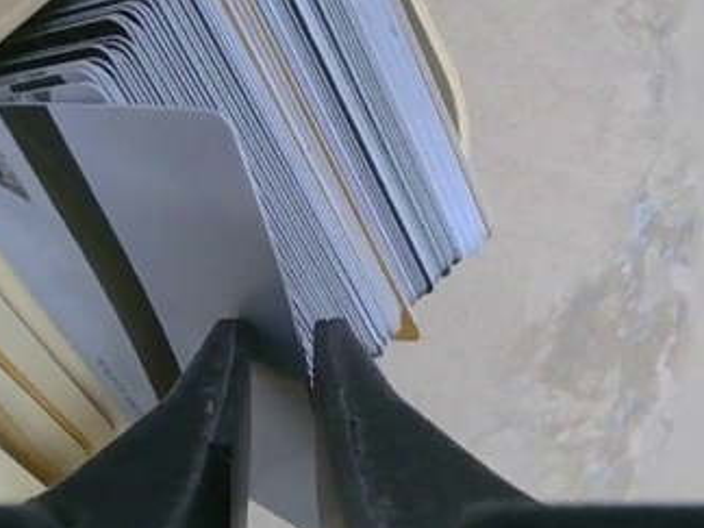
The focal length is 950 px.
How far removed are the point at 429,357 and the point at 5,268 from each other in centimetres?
13.6

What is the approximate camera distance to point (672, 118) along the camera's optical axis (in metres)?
0.33

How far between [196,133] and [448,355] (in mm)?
175

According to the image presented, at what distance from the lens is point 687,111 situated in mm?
339

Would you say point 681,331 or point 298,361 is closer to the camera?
point 298,361

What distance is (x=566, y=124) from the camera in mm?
296

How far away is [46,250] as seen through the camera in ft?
0.56

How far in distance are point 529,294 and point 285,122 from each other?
0.17 metres

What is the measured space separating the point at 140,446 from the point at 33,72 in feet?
0.26

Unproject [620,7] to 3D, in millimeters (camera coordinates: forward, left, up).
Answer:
(300, -84, 81)

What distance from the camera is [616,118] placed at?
1.023ft

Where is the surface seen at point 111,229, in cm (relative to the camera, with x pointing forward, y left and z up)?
(15.1, 3.9, 0.6)

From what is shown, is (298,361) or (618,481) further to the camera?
(618,481)

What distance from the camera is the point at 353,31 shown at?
160 mm

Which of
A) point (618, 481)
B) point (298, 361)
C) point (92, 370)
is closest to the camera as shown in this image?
point (298, 361)

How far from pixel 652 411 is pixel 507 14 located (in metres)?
0.18

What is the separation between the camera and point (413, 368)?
276 millimetres

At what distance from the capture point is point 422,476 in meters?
0.09

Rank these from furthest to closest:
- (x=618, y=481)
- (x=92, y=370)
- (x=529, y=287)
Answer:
1. (x=618, y=481)
2. (x=529, y=287)
3. (x=92, y=370)

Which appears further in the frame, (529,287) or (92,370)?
(529,287)

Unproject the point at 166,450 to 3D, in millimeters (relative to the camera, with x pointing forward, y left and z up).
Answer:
(90, 18, -18)

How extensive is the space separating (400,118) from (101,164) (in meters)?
0.06

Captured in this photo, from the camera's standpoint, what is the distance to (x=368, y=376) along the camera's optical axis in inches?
4.51
